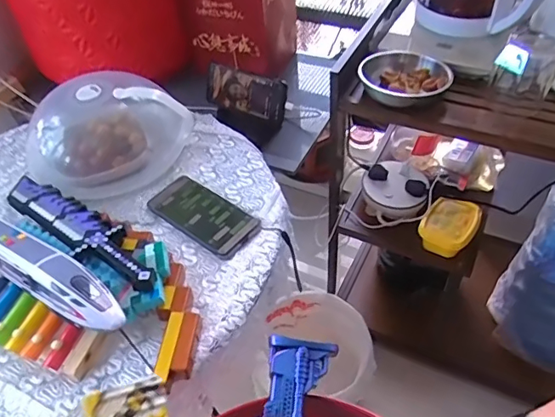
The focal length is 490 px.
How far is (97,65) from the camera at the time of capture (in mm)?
861

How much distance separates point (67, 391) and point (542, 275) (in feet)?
2.461

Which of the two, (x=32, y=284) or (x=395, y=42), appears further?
(x=395, y=42)

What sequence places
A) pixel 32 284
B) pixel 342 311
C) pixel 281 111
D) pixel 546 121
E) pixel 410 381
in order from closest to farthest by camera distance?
pixel 32 284
pixel 546 121
pixel 281 111
pixel 342 311
pixel 410 381

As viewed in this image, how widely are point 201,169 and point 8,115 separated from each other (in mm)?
481

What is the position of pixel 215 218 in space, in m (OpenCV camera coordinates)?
(-0.080, 0.013, 0.634)

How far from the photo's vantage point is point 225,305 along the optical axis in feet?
1.824

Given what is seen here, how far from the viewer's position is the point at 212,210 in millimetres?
643

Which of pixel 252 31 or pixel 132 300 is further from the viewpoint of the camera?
pixel 252 31

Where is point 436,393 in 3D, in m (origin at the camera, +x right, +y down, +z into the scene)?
(0.346, 0.402, 1.071)

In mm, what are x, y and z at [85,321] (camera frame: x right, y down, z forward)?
(-188, 110, 481)

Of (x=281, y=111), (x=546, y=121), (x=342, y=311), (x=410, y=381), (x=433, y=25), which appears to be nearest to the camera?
(x=546, y=121)

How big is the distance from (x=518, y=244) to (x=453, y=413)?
406mm

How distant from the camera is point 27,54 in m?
0.911

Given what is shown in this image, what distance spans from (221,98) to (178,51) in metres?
0.150

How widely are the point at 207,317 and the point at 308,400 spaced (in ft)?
0.466

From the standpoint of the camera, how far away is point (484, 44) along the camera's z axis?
0.666 m

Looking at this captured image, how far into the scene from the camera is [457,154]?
892 mm

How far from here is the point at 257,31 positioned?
33.55 inches

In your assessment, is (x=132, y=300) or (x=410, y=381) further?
(x=410, y=381)

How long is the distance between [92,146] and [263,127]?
0.896 feet

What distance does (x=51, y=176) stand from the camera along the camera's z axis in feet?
2.203

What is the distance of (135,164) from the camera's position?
0.704 metres
